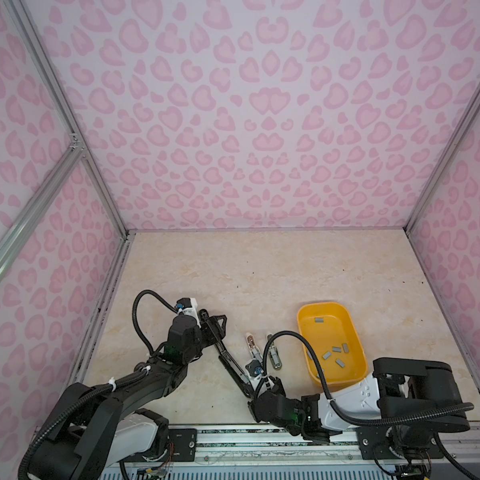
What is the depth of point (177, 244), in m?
1.20
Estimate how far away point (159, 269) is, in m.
1.12
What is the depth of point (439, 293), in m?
1.09
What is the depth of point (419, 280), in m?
1.07
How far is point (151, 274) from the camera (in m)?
1.11
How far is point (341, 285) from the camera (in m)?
1.07
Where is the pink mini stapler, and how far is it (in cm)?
(249, 337), 86.9 cm
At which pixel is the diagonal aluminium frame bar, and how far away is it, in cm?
(19, 229), 69.2 cm
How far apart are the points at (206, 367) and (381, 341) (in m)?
0.54
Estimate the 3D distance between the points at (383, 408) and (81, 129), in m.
1.07
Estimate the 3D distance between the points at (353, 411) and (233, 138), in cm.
83.2
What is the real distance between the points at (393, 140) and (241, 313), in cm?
75.8
